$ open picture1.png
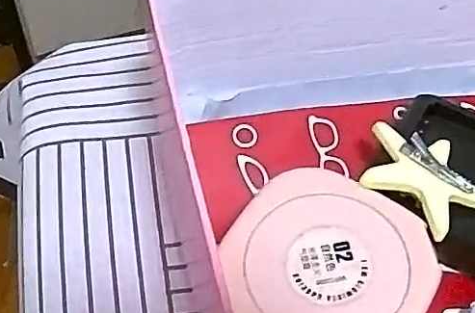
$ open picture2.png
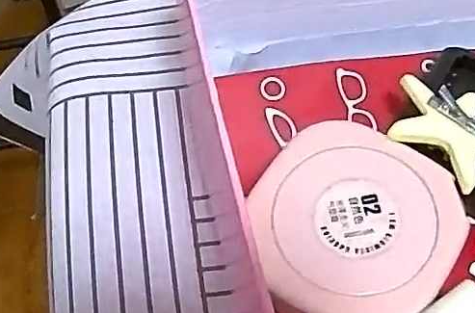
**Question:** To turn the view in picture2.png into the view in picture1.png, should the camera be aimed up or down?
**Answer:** Up

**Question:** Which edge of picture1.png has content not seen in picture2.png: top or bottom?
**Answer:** Top

